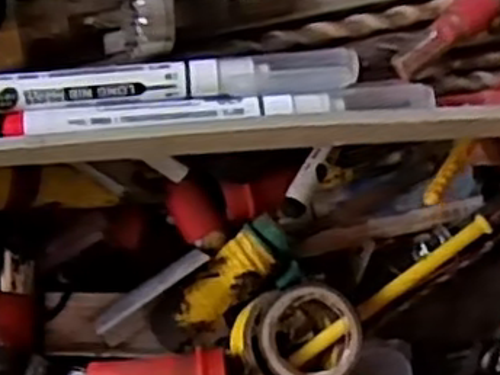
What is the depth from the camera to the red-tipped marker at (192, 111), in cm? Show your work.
Edges: (3, 122), (435, 93)
Actual size across the line of sight ~ 13.3 cm
Size in the image = sqrt((435 - 3)**2 + (122 - 93)**2) = 433 px
Focal length ~ 900 px
Depth = focal length * actual size / size in the image = 900 * 13.3 / 433 = 27.6 cm
